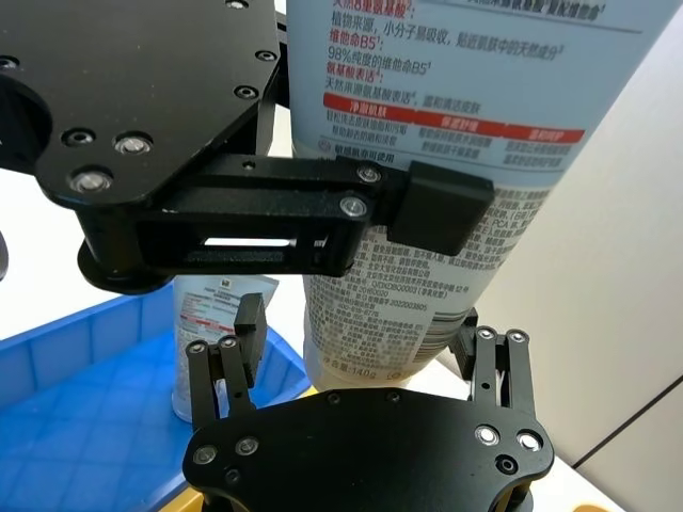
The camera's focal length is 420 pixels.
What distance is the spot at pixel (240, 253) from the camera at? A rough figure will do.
82 millimetres.
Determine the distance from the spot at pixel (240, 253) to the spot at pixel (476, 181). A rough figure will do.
49 millimetres.
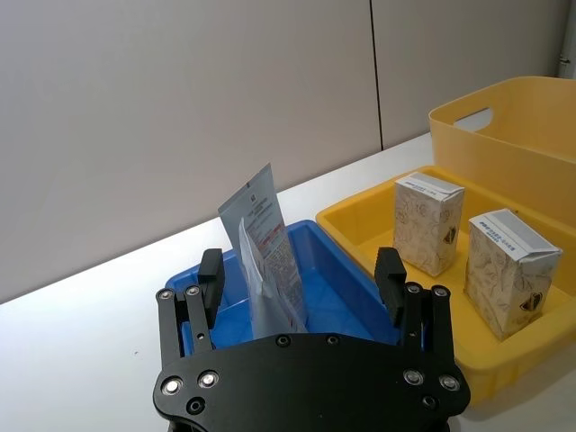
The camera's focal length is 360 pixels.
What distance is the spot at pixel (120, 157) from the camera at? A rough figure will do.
484 millimetres.
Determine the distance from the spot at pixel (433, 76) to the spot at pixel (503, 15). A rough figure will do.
168 millimetres.
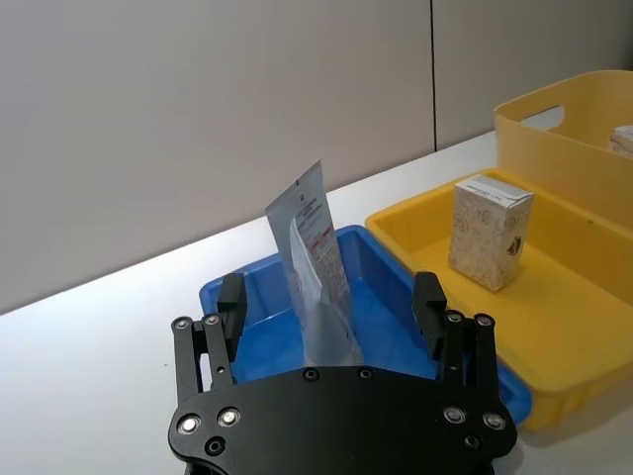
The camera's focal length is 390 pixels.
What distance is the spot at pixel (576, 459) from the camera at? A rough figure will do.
260 millimetres.
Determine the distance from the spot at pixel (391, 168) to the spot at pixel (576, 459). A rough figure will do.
473 millimetres.
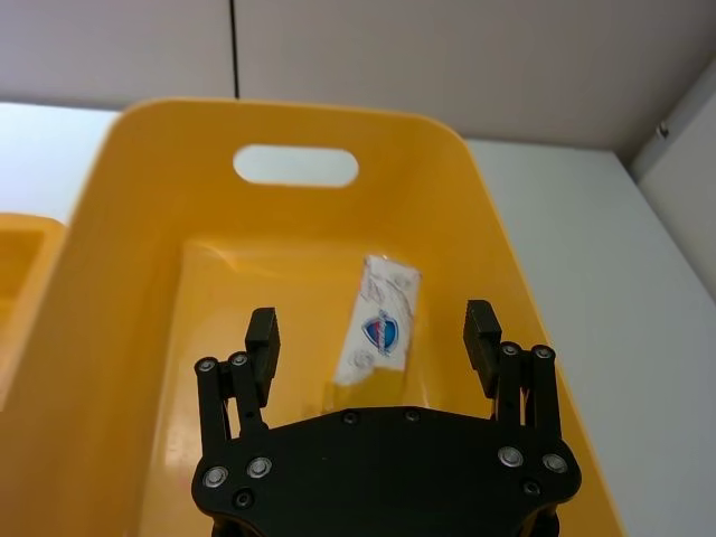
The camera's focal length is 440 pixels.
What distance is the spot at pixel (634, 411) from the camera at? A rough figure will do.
297 millimetres.
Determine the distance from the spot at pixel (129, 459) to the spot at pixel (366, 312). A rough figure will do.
142 millimetres.
